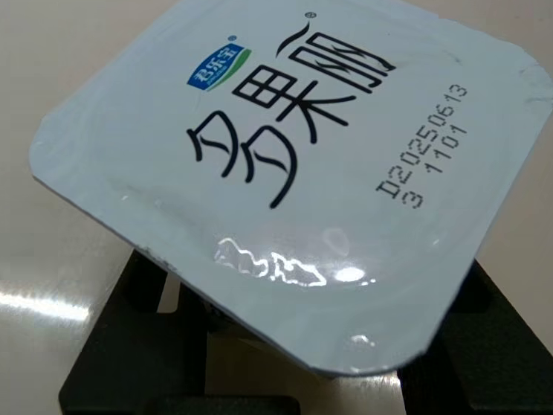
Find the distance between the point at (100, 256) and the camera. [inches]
4.9 inches
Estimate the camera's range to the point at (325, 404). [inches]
4.9 inches
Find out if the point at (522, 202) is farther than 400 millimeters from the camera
no
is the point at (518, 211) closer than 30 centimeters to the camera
yes
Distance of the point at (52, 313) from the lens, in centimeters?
11.6 centimeters
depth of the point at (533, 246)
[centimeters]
16.4 centimeters
